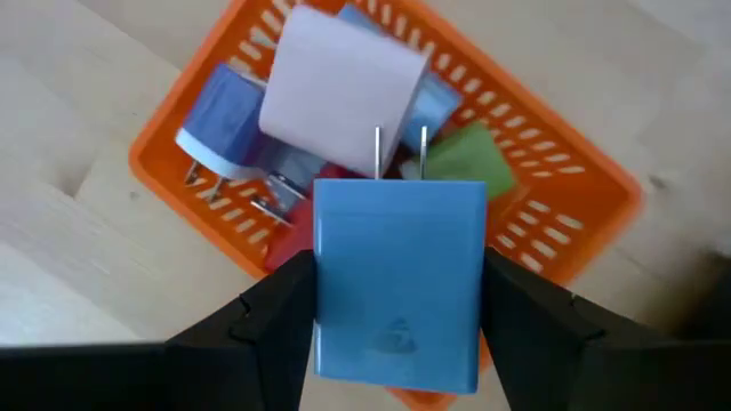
<question>what is distance of the blue plug block seen at (x=398, y=280) to the camera
a. 0.09 m
b. 0.02 m
c. 0.04 m
d. 0.01 m</question>
<answer>a</answer>
<question>Determine whether pixel (x=166, y=285) is located at a distance greater than 0.11 m from the camera.
a. No
b. Yes</question>
<answer>b</answer>
<question>Determine whether the pink block seen at (x=337, y=97) is located at a distance greater than 0.3 m from the camera.
a. Yes
b. No</question>
<answer>b</answer>
<question>Is pixel (x=343, y=238) in excess of 0.2 m from the lens?
a. Yes
b. No</question>
<answer>b</answer>
